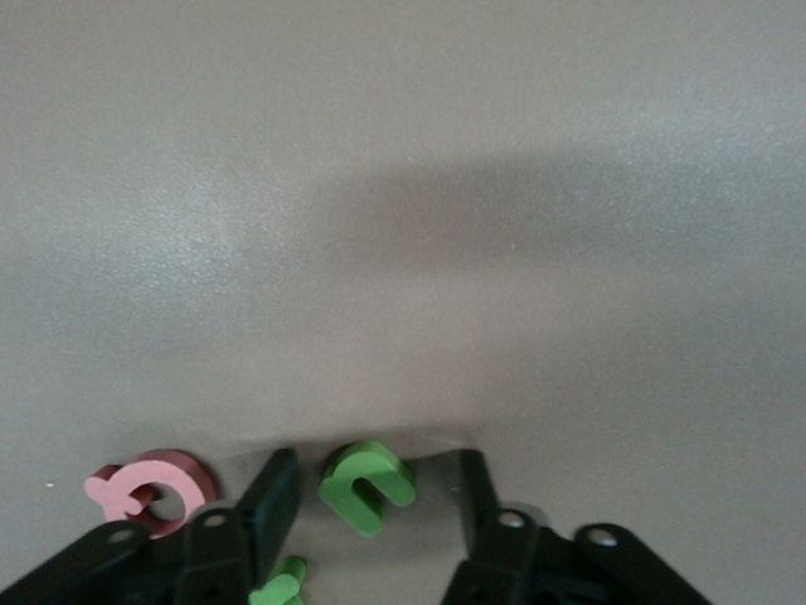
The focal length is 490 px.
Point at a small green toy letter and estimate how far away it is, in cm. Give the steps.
Location: (368, 460)
Opposite edges: (340, 515), (397, 458)
Size in the image = √((397 − 340)² + (515 − 458)²) = 81 px
Actual size ≈ 2.5 cm
Depth = focal length × actual size / size in the image = 490 × 2.5 / 81 = 15.1 cm
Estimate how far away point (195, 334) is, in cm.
14.9
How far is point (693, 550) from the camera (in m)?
0.159
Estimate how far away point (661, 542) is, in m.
0.158
